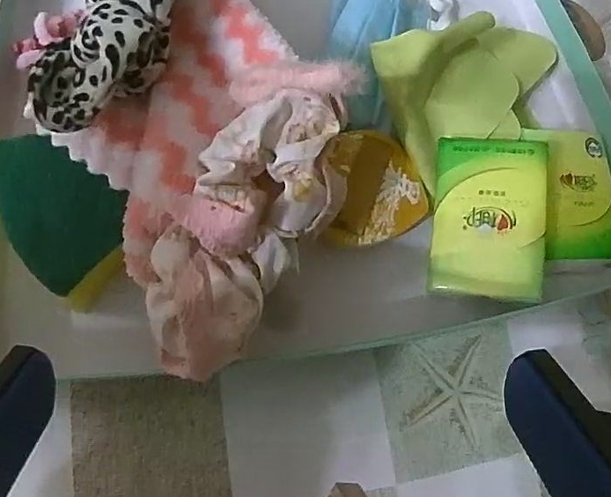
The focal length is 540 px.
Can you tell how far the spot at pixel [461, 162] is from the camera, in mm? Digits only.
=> 210
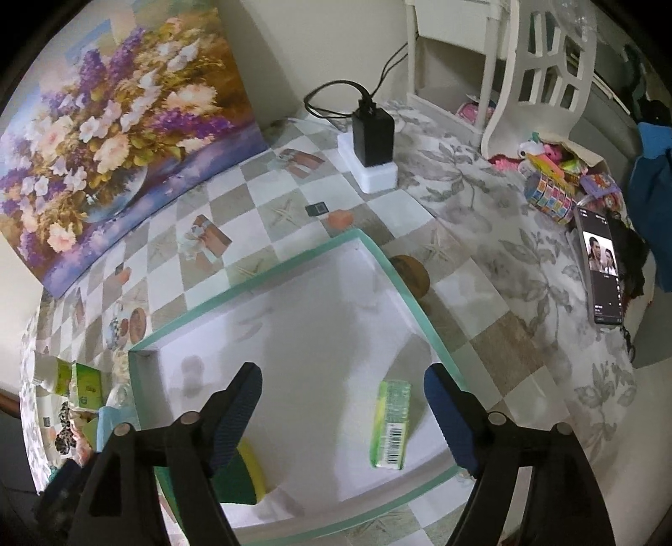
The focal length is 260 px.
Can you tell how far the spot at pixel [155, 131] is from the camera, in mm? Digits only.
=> 263
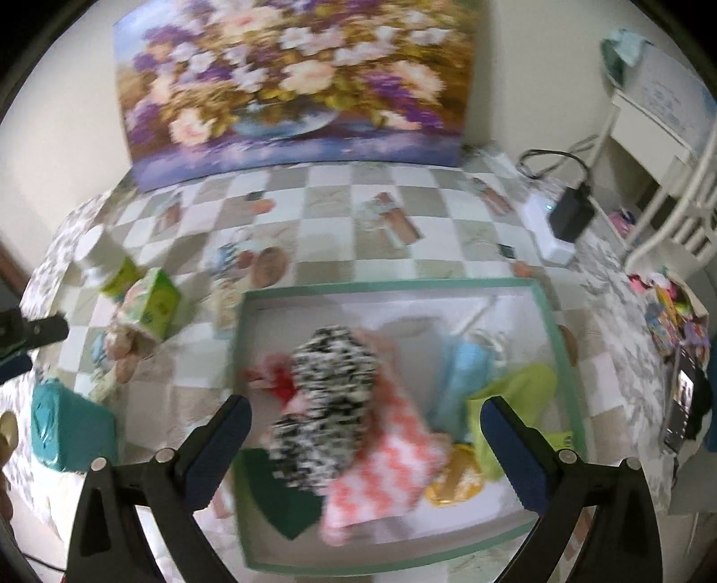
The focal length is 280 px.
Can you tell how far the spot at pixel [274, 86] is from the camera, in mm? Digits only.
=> 282
